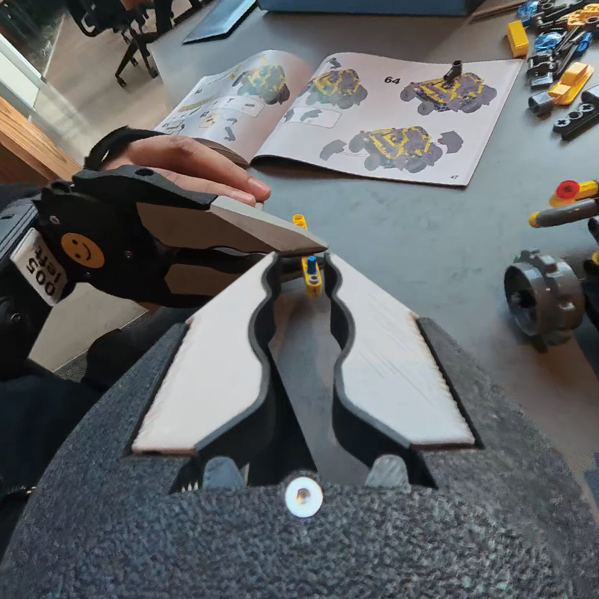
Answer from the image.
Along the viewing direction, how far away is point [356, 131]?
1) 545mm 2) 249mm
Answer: 2)
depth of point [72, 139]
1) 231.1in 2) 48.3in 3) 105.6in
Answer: 3)
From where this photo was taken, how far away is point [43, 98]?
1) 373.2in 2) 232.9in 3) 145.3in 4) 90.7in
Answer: 3)
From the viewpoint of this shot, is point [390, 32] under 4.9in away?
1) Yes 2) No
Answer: 2)
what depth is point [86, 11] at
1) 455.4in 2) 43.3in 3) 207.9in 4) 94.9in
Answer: 4)
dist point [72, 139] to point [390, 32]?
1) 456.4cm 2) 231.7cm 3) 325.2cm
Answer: 3)
